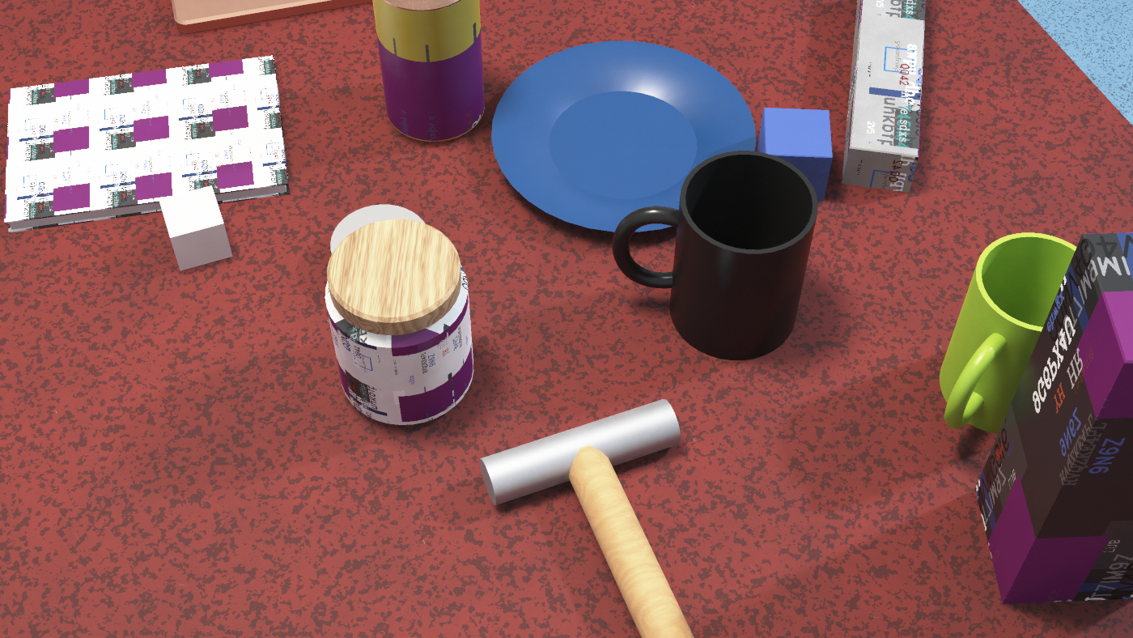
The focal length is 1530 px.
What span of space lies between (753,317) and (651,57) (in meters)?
0.250

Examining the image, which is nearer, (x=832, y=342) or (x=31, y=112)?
(x=832, y=342)

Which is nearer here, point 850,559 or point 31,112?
point 850,559

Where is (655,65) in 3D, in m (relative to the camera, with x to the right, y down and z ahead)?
(0.060, -0.172, 1.044)

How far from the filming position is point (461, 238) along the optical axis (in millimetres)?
966

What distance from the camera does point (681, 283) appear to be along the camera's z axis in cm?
88.7

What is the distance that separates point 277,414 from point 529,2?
1.252 feet

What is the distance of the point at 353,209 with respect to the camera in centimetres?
98.0

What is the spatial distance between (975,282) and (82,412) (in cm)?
50.8

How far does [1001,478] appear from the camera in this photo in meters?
0.809

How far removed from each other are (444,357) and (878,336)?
267mm

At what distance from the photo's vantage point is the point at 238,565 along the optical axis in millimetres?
826

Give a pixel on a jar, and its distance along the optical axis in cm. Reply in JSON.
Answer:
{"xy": [400, 321], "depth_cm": 80.2}

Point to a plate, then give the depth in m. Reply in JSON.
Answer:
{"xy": [614, 129], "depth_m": 1.018}

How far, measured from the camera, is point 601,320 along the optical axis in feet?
3.043

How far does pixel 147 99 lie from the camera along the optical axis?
102.5cm

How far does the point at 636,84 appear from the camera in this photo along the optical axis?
1041 mm

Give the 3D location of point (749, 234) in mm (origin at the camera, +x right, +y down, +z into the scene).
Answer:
(111, -51, 929)
